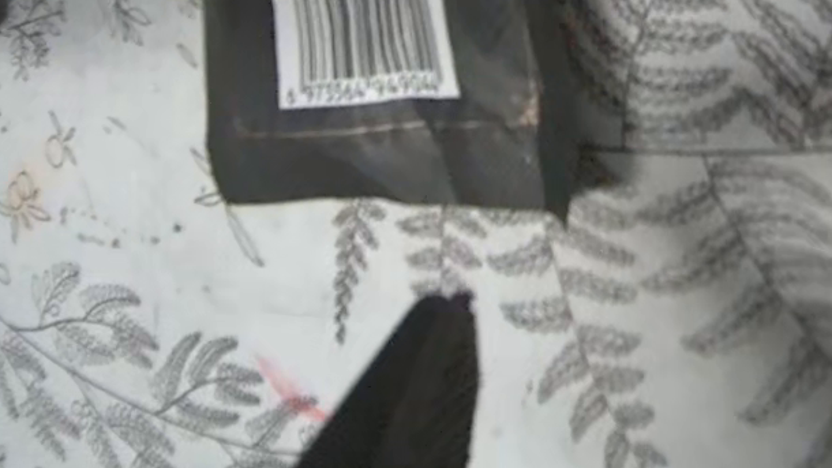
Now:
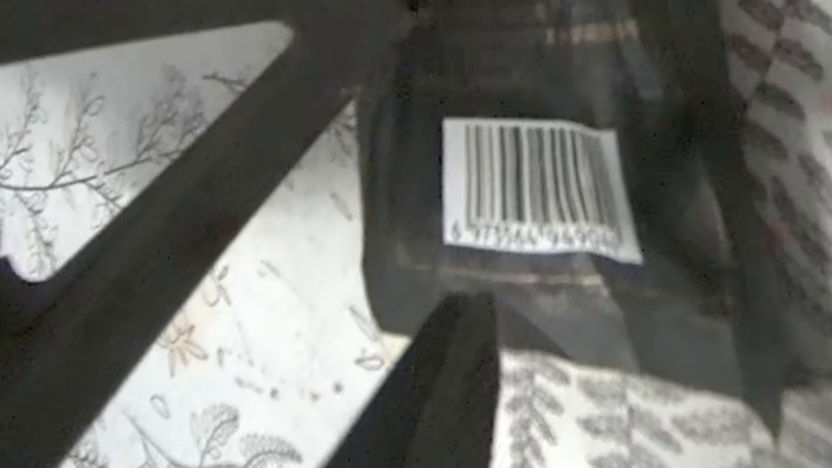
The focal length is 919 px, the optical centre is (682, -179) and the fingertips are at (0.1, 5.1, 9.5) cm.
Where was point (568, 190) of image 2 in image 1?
[392, 41]
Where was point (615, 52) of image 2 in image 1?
out of view
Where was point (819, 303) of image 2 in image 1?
[604, 87]
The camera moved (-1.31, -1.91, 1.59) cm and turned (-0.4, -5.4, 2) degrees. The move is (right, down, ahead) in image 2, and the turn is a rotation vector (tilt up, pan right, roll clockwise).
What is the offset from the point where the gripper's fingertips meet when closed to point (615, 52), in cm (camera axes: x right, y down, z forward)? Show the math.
In image 1: out of view, so can't triangulate
Depth by eye ≈ 11.1 cm
Right of the camera ≈ -0.8 cm
Down from the camera ≈ 2.6 cm
From the fingertips = (right, down, depth) - fingertips = (-0.8, 2.6, 11.1) - (0.1, 5.1, 9.5) = (-0.9, -2.5, 1.6) cm
Is that point where the fingertips would close? no
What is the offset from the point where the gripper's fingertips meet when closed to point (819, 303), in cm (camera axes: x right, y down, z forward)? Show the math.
In image 1: (604, 87)
Lens distortion: small
Without the rotation = (604, 87) rotated by (0.4, 5.4, -2) degrees = (700, 80)
Disparity in y = 80 - 303 = -223 px
Pixels from centre = 80 - (-179) = 259 px
Depth = (focal length * move down - pixels from centre * move ahead) / disparity = (919 * (-1.91) - 259 * 1.59) / (-223) = (-1755.29 - 411.81) / (-223) = -2167.1 / (-223) = 9.7 cm
Right of the camera ≈ 1.4 cm
Down from the camera ≈ 4.8 cm
From the fingertips = (right, down, depth) - fingertips = (1.4, 4.8, 9.7) - (0.1, 5.1, 9.5) = (1.3, -0.3, 0.2) cm
Is that point where the fingertips would close? yes
